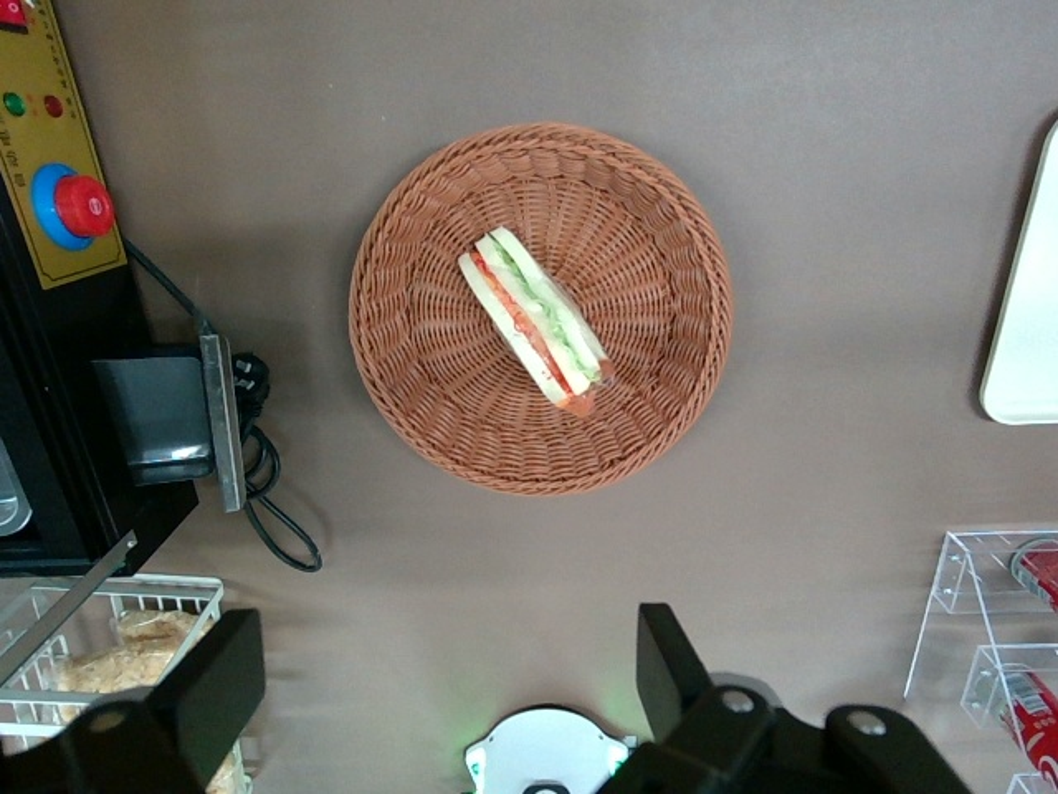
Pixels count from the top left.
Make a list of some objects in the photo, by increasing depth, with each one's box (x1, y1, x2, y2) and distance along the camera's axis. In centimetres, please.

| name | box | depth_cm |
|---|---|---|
| wrapped sandwich | [458, 227, 613, 417] | 44.9 |
| black machine | [0, 0, 197, 576] | 45.5 |
| round wicker basket | [350, 124, 732, 495] | 51.0 |
| bagged bread | [53, 610, 238, 794] | 63.6 |
| white plastic basket | [0, 574, 251, 794] | 65.1 |
| clear acrylic rack | [904, 528, 1058, 794] | 67.6 |

